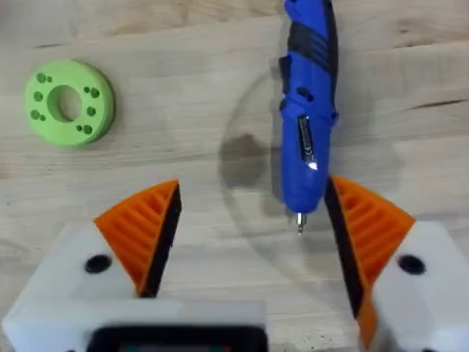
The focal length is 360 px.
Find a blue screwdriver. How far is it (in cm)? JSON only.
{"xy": [307, 108], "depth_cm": 33.1}
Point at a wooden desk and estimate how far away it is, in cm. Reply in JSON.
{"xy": [171, 116], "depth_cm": 38.2}
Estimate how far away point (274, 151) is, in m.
0.381
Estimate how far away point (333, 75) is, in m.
0.336
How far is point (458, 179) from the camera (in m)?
0.374
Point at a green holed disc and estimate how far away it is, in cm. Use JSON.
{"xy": [70, 103], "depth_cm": 38.3}
